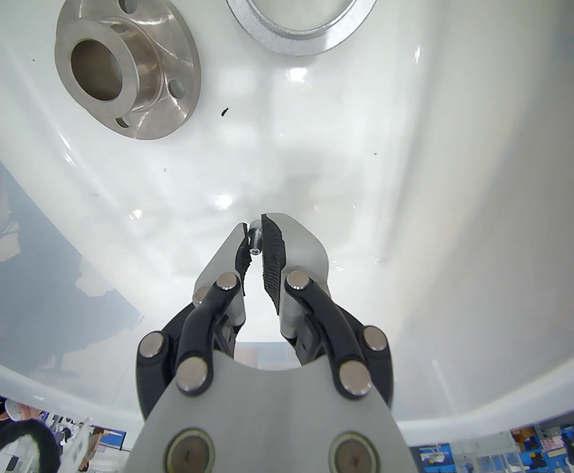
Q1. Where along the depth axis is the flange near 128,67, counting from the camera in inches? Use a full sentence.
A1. From the lens, the flange near 128,67 is about 2.6 in away.

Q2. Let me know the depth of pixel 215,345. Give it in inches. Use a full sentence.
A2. Pixel 215,345 has a depth from the camera of 2.7 in.

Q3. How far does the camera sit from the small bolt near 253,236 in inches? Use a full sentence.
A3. By my estimate, the small bolt near 253,236 is 5.0 in from the camera.

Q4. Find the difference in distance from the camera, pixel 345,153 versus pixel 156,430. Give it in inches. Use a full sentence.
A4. The additional distance from the camera to pixel 345,153, beyond pixel 156,430, is 2.2 in.

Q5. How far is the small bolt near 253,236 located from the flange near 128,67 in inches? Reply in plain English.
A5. Straight-line distance, the small bolt near 253,236 to the flange near 128,67: 3.5 in.

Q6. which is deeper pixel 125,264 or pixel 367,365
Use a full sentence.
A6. In this photo, of pixel 125,264 and pixel 367,365, the more distant one is pixel 125,264.

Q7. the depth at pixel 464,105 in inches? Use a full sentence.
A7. The depth of pixel 464,105 is 3.4 in.

